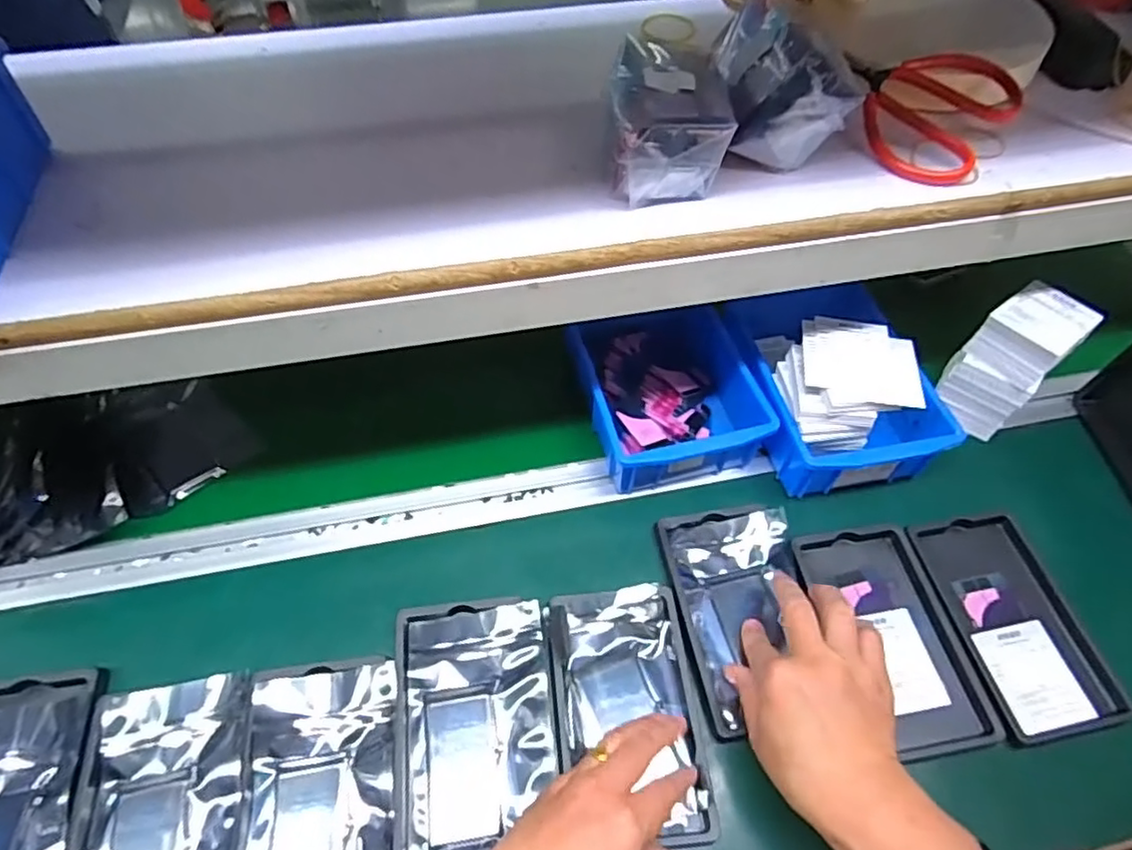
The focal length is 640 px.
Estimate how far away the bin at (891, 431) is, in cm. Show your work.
Edge pixels: (815, 288), (878, 482)
Actual size: about 17.3 cm
Size in pixels = sqrt((878 - 815)^2 + (482 - 288)^2) = 204 px
Depth = focal length * actual size / size in pixels = 640 * 17.3 / 204 = 54.3 cm
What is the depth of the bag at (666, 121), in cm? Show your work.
Edge pixels: (640, 37), (640, 207)
Actual size: about 10.1 cm
Size in pixels = 207 - 37 = 170 px
Depth = focal length * actual size / size in pixels = 640 * 10.1 / 170 = 38.0 cm
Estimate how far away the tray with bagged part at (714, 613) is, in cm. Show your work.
Edge pixels: (694, 515), (739, 740)
Actual size: about 16.6 cm
Size in pixels = sqrt((739 - 694)^2 + (740 - 515)^2) = 229 px
Depth = focal length * actual size / size in pixels = 640 * 16.6 / 229 = 46.4 cm
